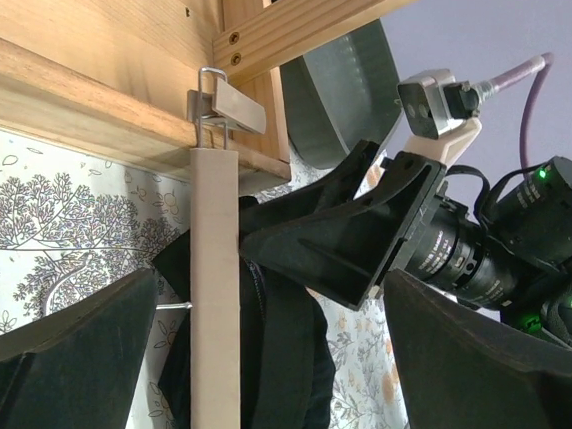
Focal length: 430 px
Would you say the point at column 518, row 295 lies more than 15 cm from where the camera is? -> yep
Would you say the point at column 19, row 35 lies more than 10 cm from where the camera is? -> yep
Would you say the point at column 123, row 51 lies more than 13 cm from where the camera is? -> yep
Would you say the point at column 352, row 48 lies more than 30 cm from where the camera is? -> yep
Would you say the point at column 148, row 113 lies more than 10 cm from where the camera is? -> yep
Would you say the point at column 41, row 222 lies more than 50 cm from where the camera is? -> nope
